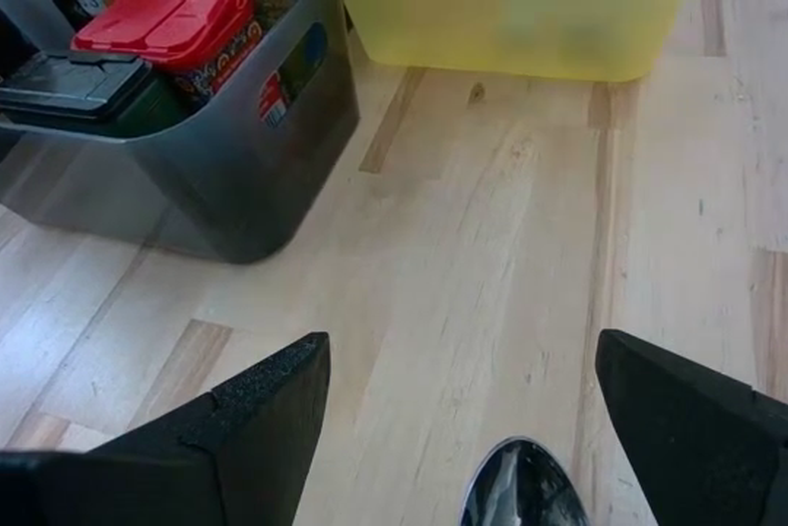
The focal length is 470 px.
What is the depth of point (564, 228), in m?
0.203
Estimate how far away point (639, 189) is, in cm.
21.0
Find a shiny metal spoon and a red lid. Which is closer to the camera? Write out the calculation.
Shiny metal spoon: pixel (523, 494), depth: about 12.9 cm
Red lid: pixel (175, 31), depth: about 17.4 cm
Comparison: 12.9 < 17.4
Closer to the camera: shiny metal spoon
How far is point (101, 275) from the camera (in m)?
0.226
